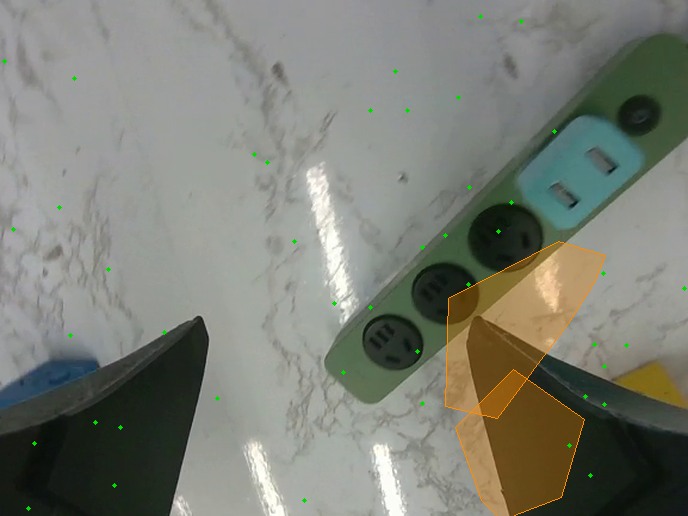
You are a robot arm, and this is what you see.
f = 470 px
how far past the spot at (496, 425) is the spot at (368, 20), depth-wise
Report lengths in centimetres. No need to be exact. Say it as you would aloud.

thirteen centimetres

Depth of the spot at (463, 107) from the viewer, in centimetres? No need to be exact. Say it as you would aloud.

twenty-six centimetres

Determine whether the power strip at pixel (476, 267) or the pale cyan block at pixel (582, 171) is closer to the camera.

the pale cyan block

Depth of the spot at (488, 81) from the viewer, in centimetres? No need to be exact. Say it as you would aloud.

twenty-five centimetres

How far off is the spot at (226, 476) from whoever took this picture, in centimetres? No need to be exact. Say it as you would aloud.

forty centimetres

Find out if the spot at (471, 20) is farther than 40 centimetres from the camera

nope

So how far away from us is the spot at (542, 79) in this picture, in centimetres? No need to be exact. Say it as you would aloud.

twenty-four centimetres

